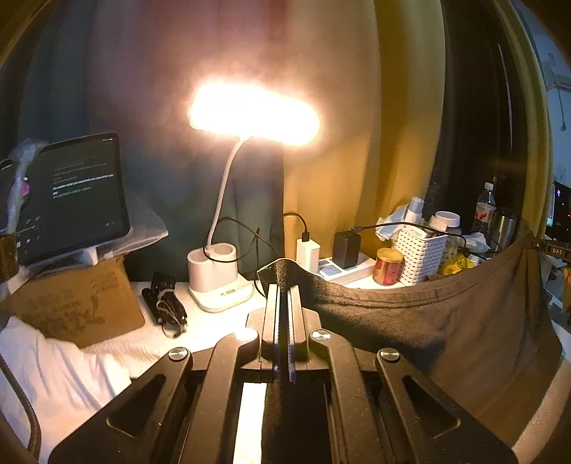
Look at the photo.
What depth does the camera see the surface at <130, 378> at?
6.6 inches
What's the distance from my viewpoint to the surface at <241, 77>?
9.7 inches
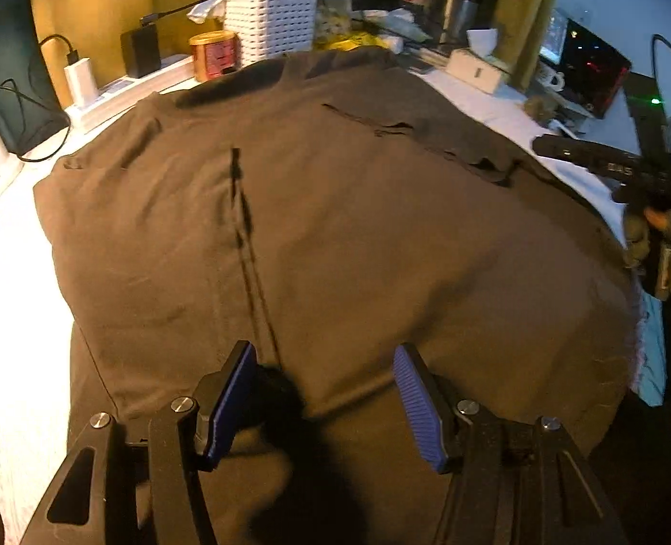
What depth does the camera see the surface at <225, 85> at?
9.5 inches
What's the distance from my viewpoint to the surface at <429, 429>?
2.8 inches
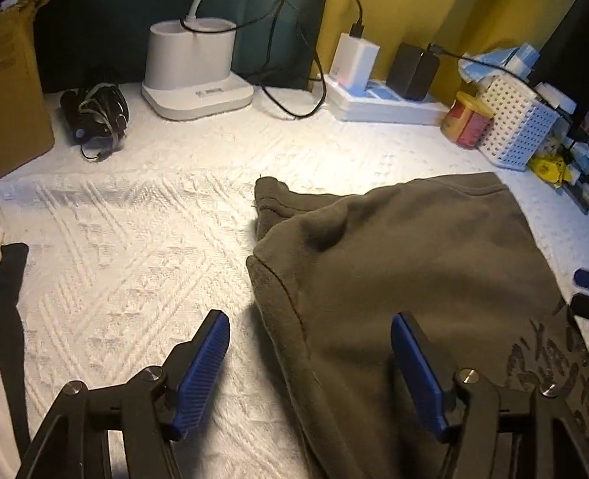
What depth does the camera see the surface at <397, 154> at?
10.5 inches
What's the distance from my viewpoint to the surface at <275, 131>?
9.6 inches
